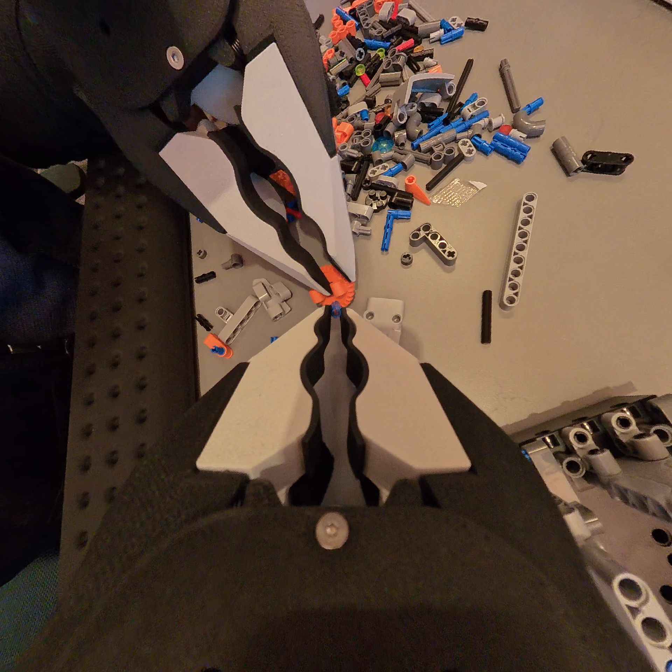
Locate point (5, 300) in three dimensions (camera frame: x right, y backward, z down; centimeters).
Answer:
(-24.6, -21.0, -2.6)

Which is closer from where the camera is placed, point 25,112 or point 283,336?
point 283,336

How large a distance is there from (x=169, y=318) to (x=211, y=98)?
137 mm

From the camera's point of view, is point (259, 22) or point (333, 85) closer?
point (259, 22)

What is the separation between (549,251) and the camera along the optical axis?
162mm

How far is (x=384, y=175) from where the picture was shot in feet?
0.647

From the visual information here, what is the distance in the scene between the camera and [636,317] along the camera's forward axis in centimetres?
14.3

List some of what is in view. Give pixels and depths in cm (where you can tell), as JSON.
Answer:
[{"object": "orange gear", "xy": [333, 287], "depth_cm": 16.7}, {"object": "blue pin", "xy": [336, 309]}]

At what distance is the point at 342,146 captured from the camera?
8.33 inches

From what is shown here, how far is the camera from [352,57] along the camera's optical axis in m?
0.231

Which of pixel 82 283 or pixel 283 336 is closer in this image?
pixel 283 336

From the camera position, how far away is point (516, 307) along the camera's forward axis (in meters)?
0.159

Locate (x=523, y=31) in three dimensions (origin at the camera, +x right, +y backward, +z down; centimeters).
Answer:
(13.4, -20.1, -21.7)

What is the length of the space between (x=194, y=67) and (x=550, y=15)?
0.839 ft

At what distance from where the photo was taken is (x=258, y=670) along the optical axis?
0.036 metres

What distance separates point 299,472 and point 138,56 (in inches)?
5.93

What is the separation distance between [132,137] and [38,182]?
0.738ft

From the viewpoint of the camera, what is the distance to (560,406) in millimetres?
143
